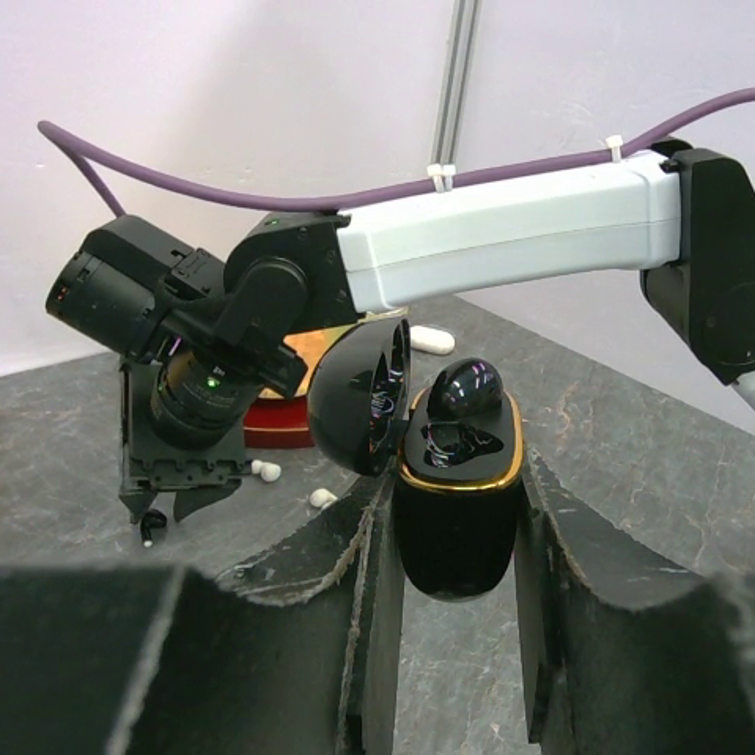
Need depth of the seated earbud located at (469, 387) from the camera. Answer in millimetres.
~127 mm
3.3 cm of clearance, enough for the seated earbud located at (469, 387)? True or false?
true
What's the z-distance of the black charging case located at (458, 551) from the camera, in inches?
~5 in
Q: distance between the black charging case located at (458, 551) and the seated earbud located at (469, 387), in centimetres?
~3 cm
